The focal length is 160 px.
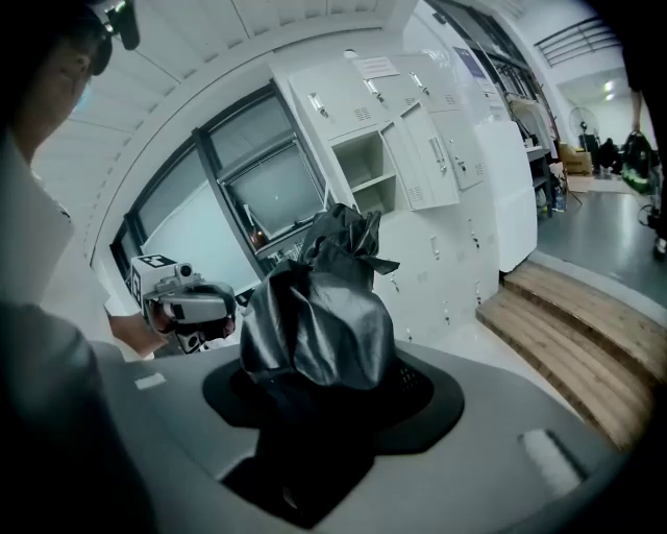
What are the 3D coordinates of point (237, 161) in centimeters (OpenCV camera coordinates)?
(-89.7, -93.7, 115.7)

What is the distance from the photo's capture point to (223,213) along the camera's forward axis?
127.1cm

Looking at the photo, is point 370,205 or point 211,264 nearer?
point 370,205

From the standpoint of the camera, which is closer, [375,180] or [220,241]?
[375,180]

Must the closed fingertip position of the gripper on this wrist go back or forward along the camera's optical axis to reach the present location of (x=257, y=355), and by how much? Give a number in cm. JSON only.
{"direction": "back", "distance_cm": 3.8}

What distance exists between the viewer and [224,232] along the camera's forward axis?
1376mm

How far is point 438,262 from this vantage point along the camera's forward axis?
81.2cm

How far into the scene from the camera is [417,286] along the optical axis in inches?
33.22

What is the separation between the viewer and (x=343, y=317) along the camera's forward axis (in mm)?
80

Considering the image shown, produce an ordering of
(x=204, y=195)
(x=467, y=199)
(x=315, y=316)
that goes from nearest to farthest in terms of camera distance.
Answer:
(x=315, y=316)
(x=467, y=199)
(x=204, y=195)

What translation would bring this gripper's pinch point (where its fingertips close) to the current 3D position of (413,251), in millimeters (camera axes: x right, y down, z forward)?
(424, -113, 679)

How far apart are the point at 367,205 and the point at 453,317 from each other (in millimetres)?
1020

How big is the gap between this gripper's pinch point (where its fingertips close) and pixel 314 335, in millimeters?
38

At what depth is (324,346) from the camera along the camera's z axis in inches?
2.78

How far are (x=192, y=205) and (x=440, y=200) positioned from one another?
213.2 centimetres

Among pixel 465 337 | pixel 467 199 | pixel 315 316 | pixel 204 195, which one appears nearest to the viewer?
pixel 315 316

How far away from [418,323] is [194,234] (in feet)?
7.350

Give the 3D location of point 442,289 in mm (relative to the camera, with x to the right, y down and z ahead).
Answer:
(670, 164, 863)

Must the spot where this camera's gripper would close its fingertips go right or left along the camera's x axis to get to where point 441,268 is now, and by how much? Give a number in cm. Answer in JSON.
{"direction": "right", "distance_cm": 63.4}

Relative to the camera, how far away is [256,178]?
1372 millimetres

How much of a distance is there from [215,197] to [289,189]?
762mm

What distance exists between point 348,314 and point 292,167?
5.489 ft

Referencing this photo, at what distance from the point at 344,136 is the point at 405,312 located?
1.003 metres

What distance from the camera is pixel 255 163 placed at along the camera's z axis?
1214 mm

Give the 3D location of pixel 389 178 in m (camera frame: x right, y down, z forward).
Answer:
(0.309, -0.480, 0.807)

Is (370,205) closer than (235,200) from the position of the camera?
Yes

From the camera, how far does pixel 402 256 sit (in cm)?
78.9
